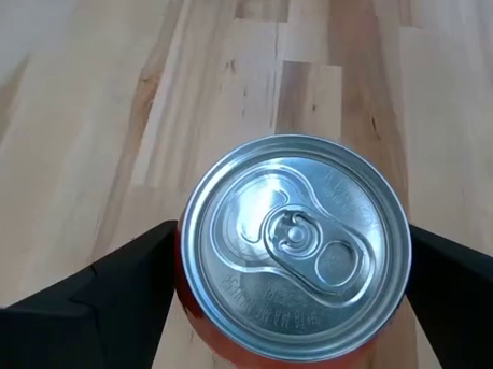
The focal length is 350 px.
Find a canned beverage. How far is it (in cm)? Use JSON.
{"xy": [294, 240], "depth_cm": 8.4}
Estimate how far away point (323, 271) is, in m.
0.081
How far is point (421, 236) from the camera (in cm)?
9.3
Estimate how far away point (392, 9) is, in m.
0.287
